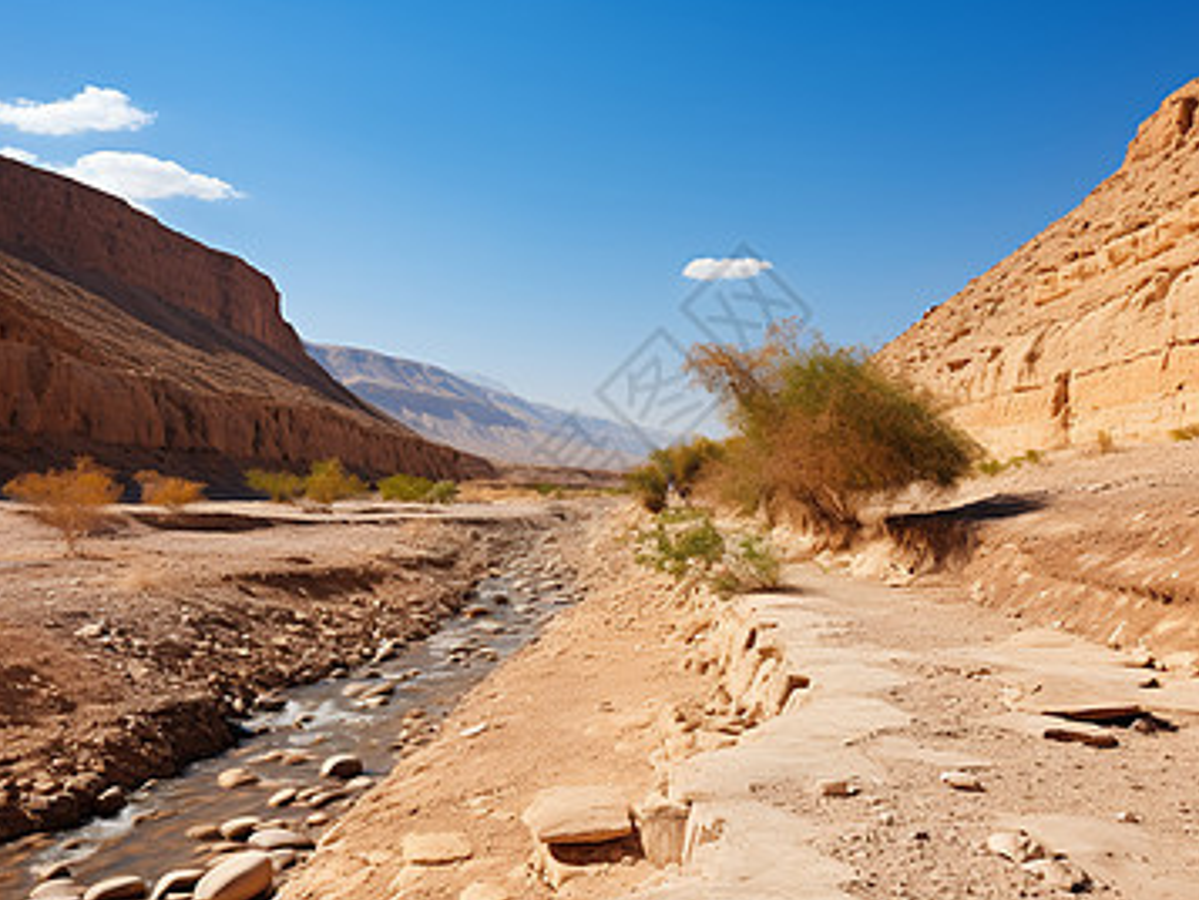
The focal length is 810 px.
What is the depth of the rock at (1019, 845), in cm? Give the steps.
Edge pixels: (987, 837), (1044, 857)
Actual size ≈ 21.8 cm
Apparent size = √((1044 - 987)² + (857 - 837)²) = 60 px
Distance = focal length · actual size / apparent size = 810 · 21.8 / 60 = 294.3 cm
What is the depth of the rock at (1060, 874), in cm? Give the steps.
Edge pixels: (1031, 861), (1089, 890)
Actual size ≈ 21.6 cm
Apparent size = √((1089 - 1031)² + (890 - 861)²) = 65 px
Distance = focal length · actual size / apparent size = 810 · 21.6 / 65 = 269.2 cm
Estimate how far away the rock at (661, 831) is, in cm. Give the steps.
Edge pixels: (661, 795), (661, 867)
Actual size ≈ 31.9 cm
Apparent size = 867 - 795 = 72 px
Distance = focal length · actual size / apparent size = 810 · 31.9 / 72 = 358.9 cm
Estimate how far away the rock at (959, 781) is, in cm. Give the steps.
Edge pixels: (940, 780), (982, 781)
Actual size ≈ 19.2 cm
Apparent size = √((982 - 940)² + (781 - 780)²) = 42 px
Distance = focal length · actual size / apparent size = 810 · 19.2 / 42 = 370.3 cm
